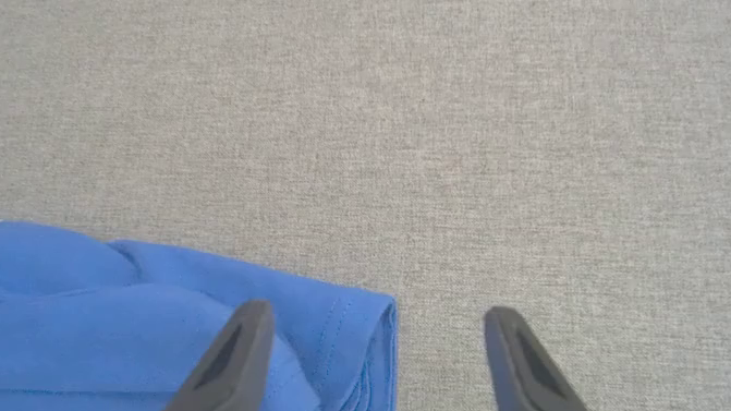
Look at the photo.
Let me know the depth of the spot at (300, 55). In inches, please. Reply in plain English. The spot at (300, 55) sits 9.9 in from the camera.
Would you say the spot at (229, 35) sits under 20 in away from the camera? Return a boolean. True
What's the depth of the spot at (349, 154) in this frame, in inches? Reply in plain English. From where the picture was taken, the spot at (349, 154) is about 8.9 in away.
